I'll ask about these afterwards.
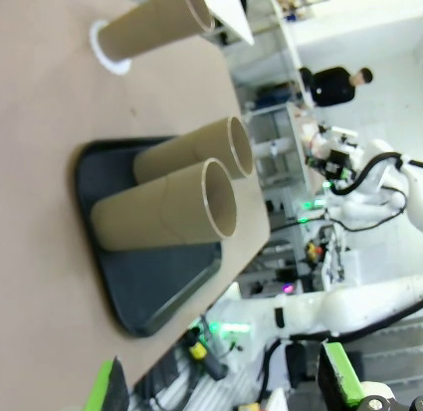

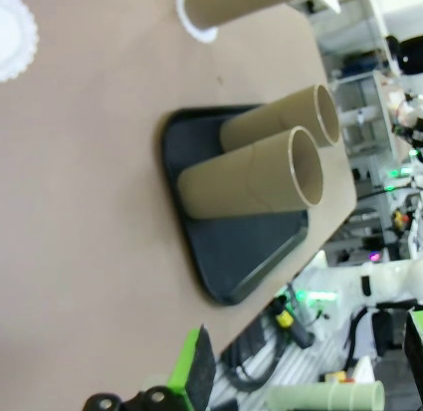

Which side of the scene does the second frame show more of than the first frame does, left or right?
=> left
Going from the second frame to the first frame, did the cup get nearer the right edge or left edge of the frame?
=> left edge
